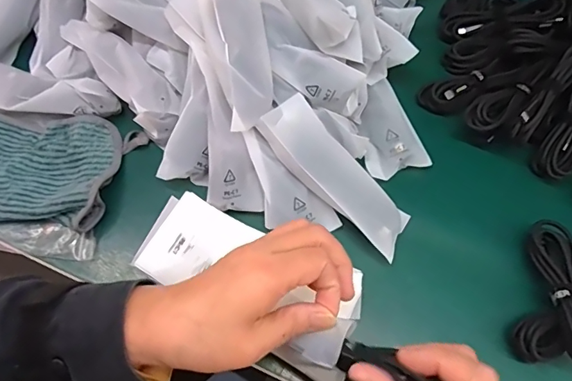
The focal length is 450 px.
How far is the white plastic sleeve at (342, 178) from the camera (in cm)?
38.9
